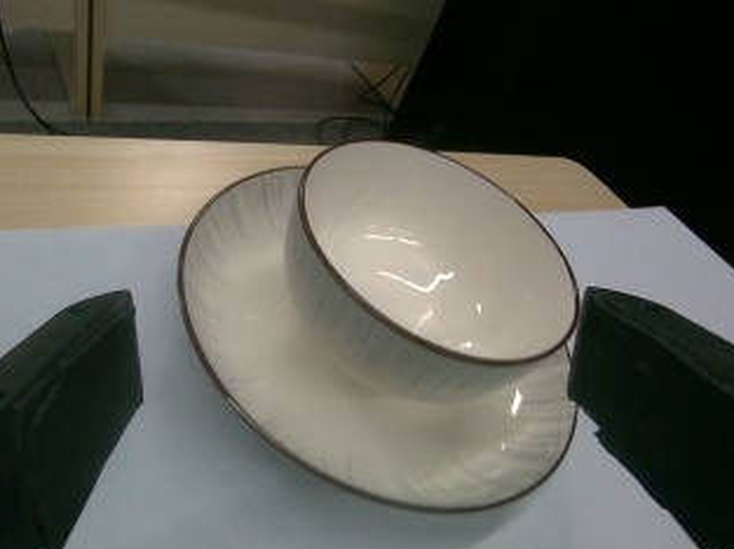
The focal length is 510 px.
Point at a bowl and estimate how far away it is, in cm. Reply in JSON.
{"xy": [430, 275], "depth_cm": 22.8}
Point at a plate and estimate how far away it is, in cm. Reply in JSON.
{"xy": [427, 456], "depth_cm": 20.7}
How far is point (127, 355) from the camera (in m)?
0.087
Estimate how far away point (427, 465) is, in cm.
20.5
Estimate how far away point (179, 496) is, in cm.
17.0
